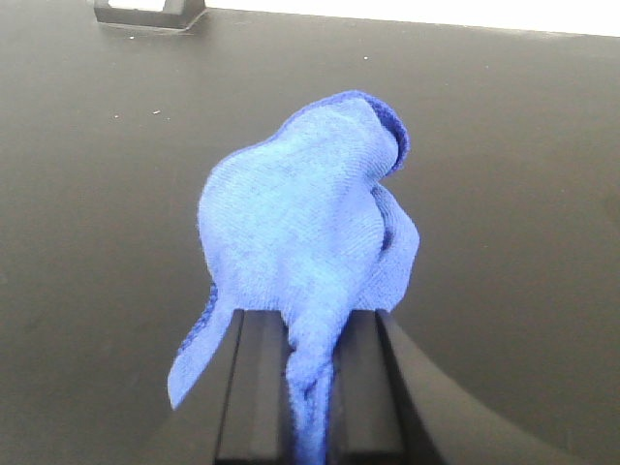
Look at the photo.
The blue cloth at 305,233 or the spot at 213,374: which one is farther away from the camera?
The blue cloth at 305,233.
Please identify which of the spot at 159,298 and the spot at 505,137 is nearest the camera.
The spot at 159,298.
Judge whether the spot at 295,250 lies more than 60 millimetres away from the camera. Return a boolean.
True
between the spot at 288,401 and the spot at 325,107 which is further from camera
The spot at 325,107.
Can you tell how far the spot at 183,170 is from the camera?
Around 484 millimetres.
